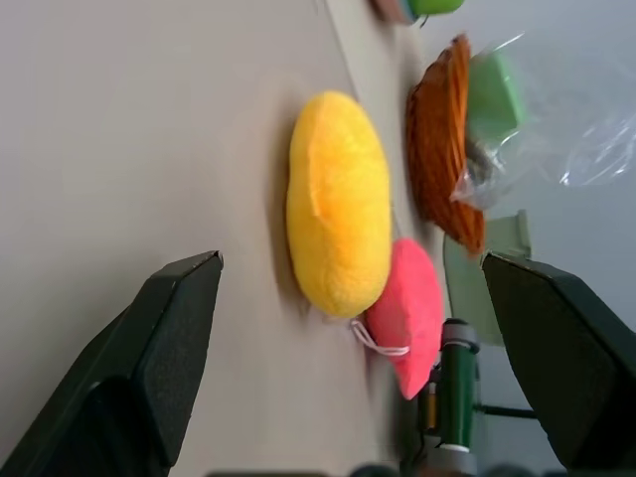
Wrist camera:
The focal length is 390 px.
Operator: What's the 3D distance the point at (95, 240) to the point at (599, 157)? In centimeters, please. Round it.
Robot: 50
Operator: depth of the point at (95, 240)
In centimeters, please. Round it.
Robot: 9
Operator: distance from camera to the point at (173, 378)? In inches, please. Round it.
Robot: 3
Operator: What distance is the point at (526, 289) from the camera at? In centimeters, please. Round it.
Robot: 8
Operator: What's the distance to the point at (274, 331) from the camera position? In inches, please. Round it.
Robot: 6
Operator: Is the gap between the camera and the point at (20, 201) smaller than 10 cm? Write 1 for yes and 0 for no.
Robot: 1
